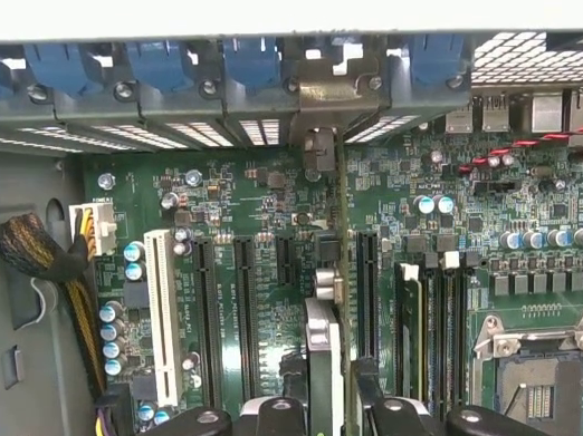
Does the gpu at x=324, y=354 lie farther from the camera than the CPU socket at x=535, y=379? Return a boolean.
false
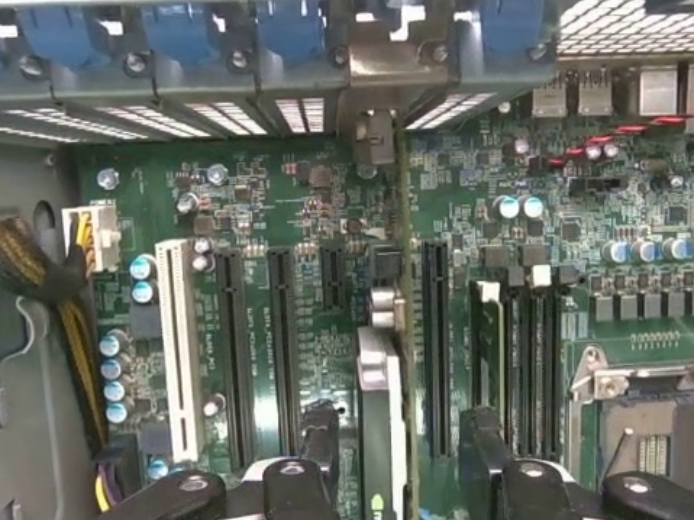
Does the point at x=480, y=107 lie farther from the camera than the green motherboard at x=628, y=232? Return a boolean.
false
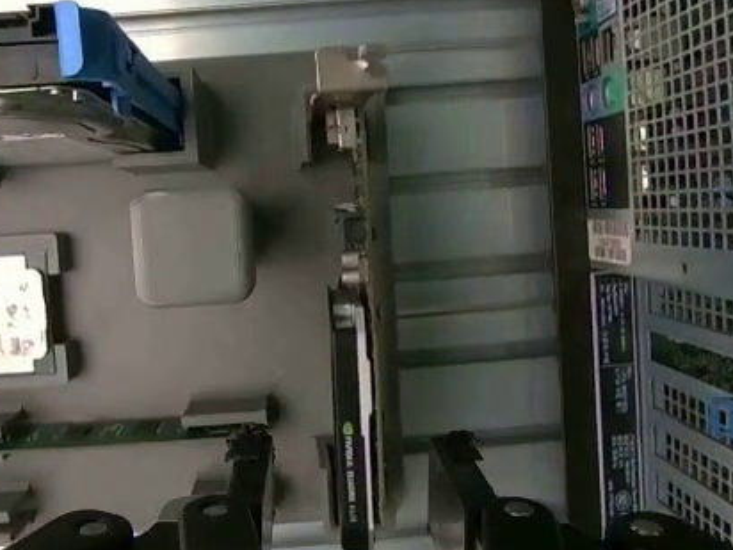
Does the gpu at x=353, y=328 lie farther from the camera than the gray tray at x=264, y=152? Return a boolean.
false
